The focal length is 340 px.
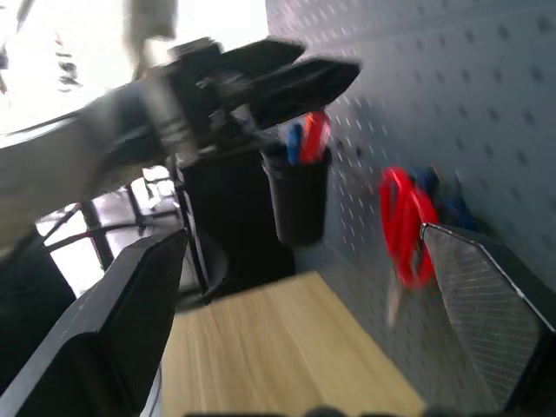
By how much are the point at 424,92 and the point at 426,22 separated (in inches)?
1.92

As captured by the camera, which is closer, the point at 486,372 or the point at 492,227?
the point at 486,372

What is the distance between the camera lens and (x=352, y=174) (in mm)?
408

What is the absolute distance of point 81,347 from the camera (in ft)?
0.20

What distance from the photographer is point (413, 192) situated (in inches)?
9.28

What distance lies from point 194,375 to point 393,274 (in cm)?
29.7

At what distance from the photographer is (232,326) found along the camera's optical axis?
21.29 inches

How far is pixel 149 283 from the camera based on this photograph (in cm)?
7.8

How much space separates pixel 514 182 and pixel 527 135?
2.9 cm

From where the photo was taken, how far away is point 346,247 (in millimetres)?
483

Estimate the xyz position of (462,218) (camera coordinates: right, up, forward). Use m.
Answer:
(0.136, -0.007, 0.241)

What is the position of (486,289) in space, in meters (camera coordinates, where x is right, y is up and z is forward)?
(0.048, -0.018, 0.076)

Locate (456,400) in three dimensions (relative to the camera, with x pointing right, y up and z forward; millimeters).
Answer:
(174, -180, 317)

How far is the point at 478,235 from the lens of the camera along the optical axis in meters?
0.09

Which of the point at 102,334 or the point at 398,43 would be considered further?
the point at 398,43

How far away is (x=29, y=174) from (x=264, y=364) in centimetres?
36.2

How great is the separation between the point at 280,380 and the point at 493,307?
16.26 inches

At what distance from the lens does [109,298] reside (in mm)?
67

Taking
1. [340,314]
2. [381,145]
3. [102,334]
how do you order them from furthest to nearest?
[340,314] > [381,145] > [102,334]

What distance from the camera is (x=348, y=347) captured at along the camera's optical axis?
1.518 ft

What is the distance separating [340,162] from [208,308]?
0.34 m

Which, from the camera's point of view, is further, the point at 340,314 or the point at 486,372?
the point at 340,314

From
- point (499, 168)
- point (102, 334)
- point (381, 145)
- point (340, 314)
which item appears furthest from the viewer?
point (340, 314)
